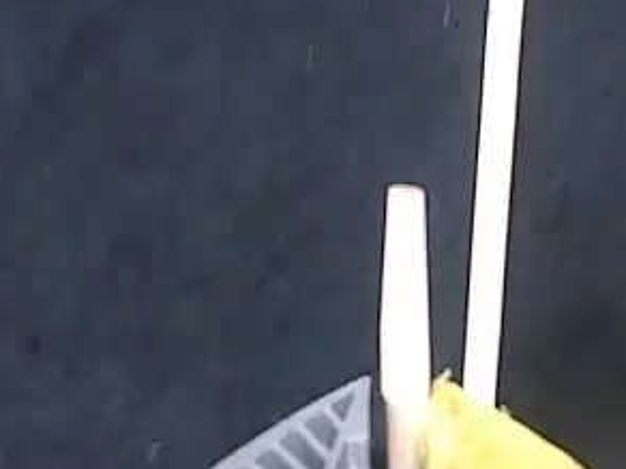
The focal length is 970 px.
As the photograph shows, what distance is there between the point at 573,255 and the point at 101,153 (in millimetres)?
80

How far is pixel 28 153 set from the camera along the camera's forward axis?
16.5cm

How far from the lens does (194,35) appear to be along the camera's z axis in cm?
16.1

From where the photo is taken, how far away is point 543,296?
0.539ft

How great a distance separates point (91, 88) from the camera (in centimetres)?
16.3

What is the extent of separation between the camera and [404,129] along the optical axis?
161mm

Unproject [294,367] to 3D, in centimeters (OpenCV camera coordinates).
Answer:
(-0.3, 2.3, 16.9)

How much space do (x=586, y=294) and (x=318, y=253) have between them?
0.153 ft

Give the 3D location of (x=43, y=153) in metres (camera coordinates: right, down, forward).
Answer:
(-0.043, -0.013, 0.165)

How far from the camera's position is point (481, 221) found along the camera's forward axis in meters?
0.16

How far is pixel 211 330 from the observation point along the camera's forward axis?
0.17 metres

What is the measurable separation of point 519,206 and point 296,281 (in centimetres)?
4.0

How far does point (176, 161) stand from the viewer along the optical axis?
0.16m

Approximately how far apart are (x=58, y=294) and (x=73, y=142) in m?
0.03

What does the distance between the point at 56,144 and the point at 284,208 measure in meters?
0.04

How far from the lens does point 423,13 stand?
6.23 inches

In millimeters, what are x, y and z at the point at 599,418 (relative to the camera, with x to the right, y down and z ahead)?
(50, 33, 167)
